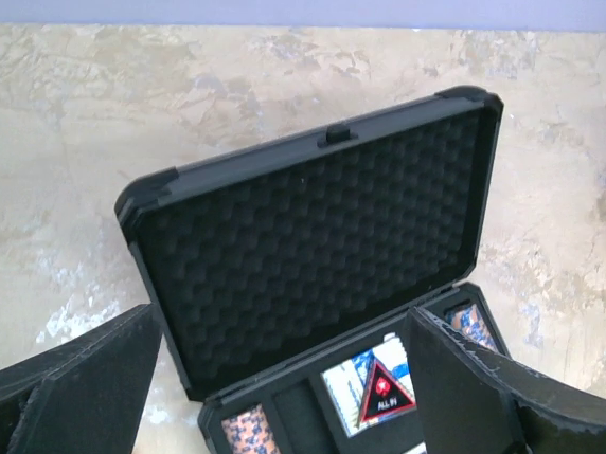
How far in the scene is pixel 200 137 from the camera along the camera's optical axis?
0.533 meters

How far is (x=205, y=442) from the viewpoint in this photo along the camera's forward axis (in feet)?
1.475

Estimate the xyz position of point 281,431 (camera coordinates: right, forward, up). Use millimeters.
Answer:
(-20, 418, -189)

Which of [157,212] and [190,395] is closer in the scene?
[157,212]

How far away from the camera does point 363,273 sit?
454 millimetres

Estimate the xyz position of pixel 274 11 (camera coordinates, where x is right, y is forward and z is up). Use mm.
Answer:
(-35, 578, 271)

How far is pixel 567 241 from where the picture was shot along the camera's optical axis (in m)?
0.632

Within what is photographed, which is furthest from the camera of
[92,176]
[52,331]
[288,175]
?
[92,176]

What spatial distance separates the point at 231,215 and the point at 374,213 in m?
0.142

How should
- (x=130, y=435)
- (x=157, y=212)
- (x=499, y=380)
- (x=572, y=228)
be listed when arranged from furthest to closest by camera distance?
(x=572, y=228) > (x=157, y=212) > (x=130, y=435) > (x=499, y=380)

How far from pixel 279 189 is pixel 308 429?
0.773ft

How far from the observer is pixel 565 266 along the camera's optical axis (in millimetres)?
621

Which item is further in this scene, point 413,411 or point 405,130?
point 413,411

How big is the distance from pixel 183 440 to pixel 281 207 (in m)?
0.260

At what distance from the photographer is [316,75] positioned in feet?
1.952

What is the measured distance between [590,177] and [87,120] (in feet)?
2.252

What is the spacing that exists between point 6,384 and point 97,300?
0.411m

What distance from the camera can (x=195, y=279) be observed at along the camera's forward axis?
0.363 metres

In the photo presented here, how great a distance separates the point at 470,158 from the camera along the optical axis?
433mm

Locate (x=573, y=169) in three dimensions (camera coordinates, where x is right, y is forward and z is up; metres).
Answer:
(0.398, 0.669, 0.084)

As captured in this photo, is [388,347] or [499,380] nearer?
[499,380]

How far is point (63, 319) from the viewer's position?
44.7 centimetres

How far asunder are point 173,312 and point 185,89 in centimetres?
29.4
